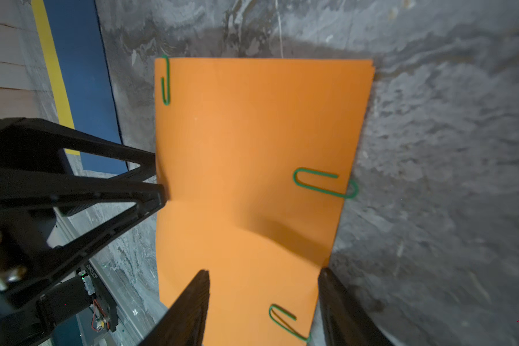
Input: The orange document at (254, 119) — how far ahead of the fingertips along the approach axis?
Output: 3.4 centimeters
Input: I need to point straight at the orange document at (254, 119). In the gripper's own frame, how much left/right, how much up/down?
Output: 0.6 centimeters to the left, then 6.6 centimeters up
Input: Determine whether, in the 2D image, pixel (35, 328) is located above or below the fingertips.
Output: below
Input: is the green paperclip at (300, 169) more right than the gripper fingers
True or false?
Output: true
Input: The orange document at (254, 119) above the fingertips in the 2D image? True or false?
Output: true
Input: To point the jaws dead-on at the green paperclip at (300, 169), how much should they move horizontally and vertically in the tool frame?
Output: 1.5 centimeters to the right, then 4.9 centimeters up
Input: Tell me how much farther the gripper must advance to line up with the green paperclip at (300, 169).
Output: 1.6 centimeters
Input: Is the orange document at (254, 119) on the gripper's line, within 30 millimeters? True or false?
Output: false
